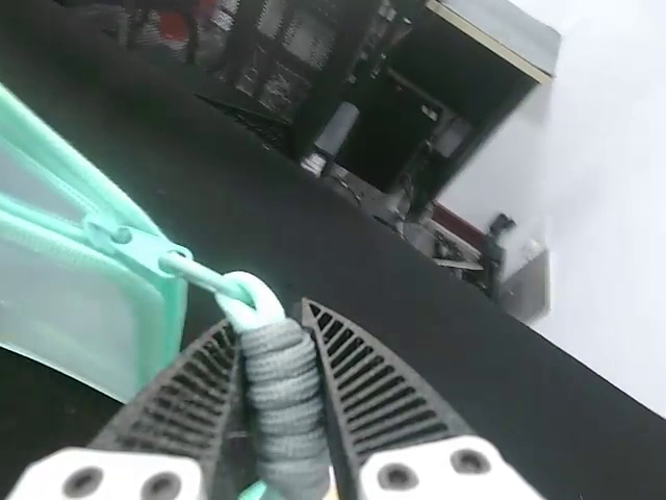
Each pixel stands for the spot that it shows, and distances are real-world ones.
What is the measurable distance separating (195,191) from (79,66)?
0.641 ft

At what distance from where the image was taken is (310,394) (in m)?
0.10

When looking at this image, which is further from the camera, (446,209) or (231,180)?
(446,209)

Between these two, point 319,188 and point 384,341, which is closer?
point 384,341

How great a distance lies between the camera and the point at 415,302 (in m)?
0.47

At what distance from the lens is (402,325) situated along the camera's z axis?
1.439 ft

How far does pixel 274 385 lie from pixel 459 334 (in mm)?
388

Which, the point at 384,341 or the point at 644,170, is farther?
the point at 644,170

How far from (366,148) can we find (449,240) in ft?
1.51

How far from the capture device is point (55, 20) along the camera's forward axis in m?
0.53

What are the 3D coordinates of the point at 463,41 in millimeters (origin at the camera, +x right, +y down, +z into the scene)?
(418, -629, 1464)

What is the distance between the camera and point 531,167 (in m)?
1.71

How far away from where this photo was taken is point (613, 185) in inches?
51.83

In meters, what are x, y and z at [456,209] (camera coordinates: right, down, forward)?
(0.520, -0.141, 1.918)

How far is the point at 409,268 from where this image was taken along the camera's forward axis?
0.50 m

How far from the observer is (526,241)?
5.147 ft

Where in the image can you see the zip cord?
(280, 401)

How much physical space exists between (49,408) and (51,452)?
26mm
